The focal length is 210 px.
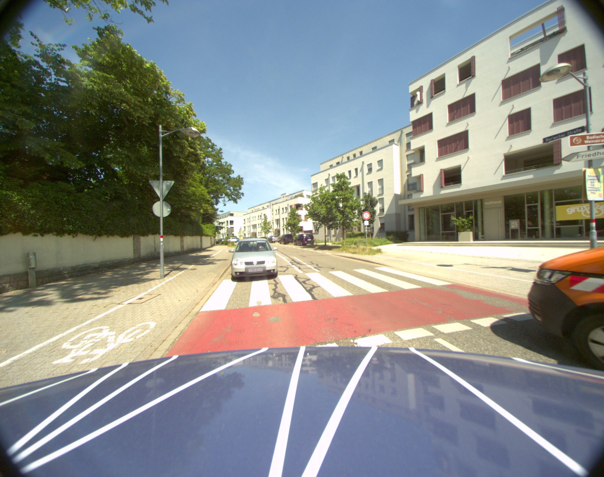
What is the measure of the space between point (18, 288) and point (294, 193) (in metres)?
55.8

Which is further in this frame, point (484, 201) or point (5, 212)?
point (484, 201)

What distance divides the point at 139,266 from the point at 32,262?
4704 millimetres

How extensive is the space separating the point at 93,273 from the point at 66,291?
2.48m

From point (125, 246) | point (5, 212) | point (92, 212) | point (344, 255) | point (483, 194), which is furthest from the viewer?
point (483, 194)

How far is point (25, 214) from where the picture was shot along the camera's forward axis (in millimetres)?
6396

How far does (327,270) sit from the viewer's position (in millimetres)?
9663

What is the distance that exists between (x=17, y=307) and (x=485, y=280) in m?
13.1

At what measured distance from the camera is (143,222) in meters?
11.6

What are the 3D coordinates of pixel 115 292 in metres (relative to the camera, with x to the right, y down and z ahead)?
(-5.80, 1.59, 6.55)

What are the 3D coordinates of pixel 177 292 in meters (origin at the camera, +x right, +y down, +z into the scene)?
(-3.88, 1.60, 6.54)

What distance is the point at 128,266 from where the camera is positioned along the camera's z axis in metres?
10.7

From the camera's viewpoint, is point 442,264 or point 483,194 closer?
point 442,264

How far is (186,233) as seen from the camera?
55.9 ft

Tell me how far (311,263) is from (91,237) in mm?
9758

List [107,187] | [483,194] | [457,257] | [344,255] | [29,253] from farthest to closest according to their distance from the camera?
[483,194]
[344,255]
[457,257]
[107,187]
[29,253]

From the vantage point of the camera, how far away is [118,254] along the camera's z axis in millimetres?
10161

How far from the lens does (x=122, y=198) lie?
9847 millimetres

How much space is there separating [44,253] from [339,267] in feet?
35.7

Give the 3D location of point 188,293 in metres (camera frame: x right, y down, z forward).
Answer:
(-3.52, 1.60, 6.48)

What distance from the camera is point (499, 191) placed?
16412 millimetres

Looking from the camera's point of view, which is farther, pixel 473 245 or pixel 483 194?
pixel 483 194

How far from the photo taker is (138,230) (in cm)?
1115
